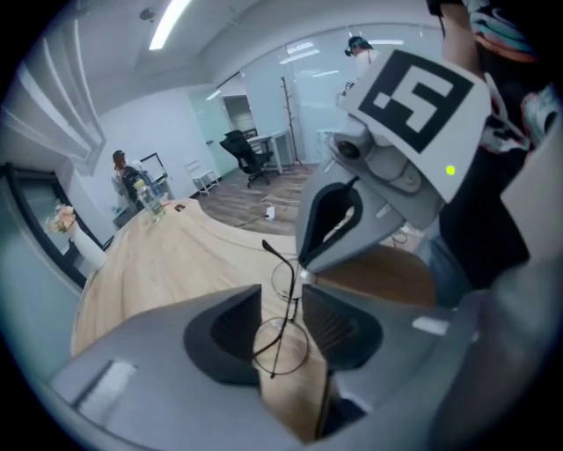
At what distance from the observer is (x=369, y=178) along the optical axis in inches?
3.36

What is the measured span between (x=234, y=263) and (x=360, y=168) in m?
0.191

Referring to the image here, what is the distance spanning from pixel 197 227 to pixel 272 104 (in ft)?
11.899

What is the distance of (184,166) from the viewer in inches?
109.20

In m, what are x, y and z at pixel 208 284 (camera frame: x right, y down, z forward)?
(-0.108, 0.087, 0.164)

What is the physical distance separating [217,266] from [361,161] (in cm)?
21.9

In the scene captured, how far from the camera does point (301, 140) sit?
288.6 centimetres

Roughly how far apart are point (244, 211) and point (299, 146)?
2206 millimetres

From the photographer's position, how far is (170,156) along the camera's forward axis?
7.842 ft

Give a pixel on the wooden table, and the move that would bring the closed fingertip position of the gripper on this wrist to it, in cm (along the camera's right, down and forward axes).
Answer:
(167, 263), offset (-24.7, 3.1, 10.5)

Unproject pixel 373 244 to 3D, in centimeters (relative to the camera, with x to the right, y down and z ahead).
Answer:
(6.6, 1.6, 8.7)

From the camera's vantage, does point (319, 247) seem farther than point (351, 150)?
Yes

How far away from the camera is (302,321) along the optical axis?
0.109 m

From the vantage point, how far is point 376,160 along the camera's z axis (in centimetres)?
7.6

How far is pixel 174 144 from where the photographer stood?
2.401 meters

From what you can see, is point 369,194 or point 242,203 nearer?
point 369,194

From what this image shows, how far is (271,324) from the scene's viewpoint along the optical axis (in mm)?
112

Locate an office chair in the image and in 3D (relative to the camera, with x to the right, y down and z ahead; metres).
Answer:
(246, 150), at (-0.645, -1.252, 2.085)

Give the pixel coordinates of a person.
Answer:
(118, 173)

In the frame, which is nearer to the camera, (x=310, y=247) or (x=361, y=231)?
(x=361, y=231)
